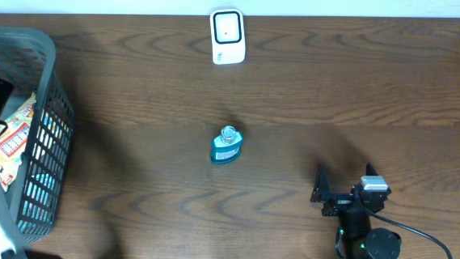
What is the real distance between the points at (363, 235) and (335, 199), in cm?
9.3
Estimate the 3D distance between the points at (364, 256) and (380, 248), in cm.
3.5
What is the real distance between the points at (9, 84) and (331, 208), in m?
0.635
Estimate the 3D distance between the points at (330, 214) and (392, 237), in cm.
15.1
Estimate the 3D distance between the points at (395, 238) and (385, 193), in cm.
12.8
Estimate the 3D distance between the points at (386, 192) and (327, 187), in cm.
11.2
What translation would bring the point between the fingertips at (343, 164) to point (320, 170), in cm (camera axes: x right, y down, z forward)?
-5.4, 1.1, -1.7
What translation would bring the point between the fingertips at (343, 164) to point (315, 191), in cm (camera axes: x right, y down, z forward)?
-6.1, 5.4, -1.0
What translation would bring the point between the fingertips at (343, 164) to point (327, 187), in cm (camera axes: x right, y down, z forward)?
-5.4, 4.1, -5.6
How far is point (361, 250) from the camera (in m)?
0.615
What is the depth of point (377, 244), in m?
0.596
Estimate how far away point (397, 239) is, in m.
0.599
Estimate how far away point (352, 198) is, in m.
0.697
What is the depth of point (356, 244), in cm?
63.7
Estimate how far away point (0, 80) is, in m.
0.654
